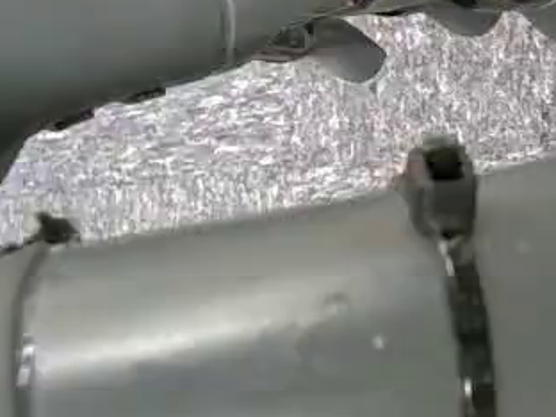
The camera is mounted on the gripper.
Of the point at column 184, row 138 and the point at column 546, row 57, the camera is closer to the point at column 546, row 57.
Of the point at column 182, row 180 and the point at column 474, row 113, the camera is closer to the point at column 474, row 113.
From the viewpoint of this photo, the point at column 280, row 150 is 79 cm away.
